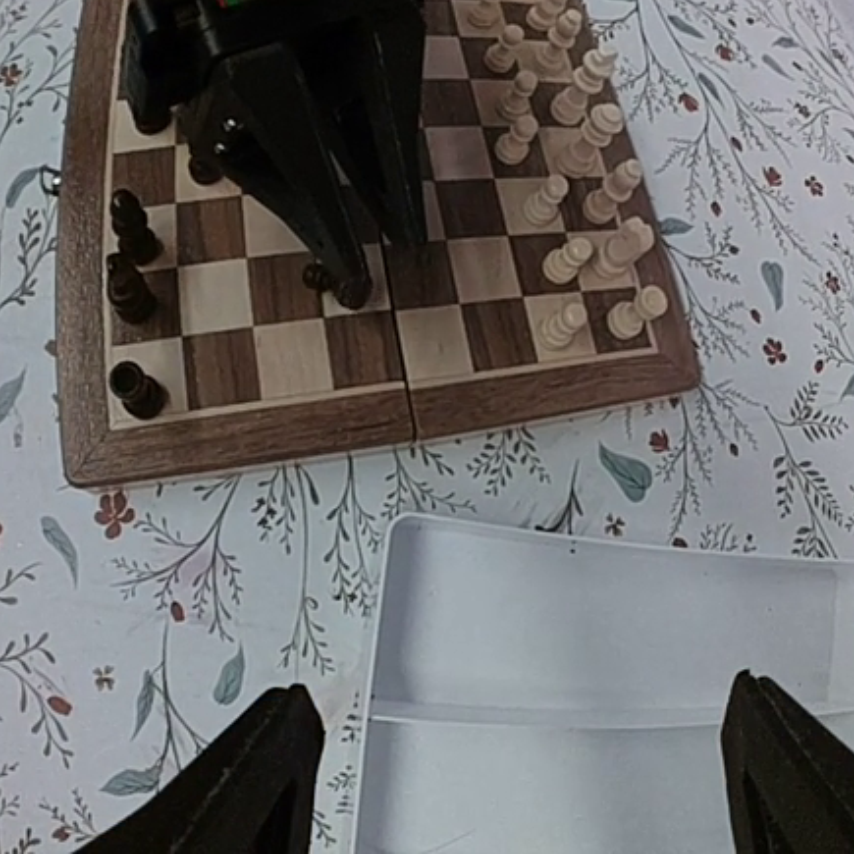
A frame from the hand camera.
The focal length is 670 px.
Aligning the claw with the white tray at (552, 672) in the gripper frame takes 1.8 cm to the right and 15.2 cm down.
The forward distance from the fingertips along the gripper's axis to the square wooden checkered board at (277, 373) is 16.9 cm.
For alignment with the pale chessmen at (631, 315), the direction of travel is right.
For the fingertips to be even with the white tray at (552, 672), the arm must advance 13.5 cm.
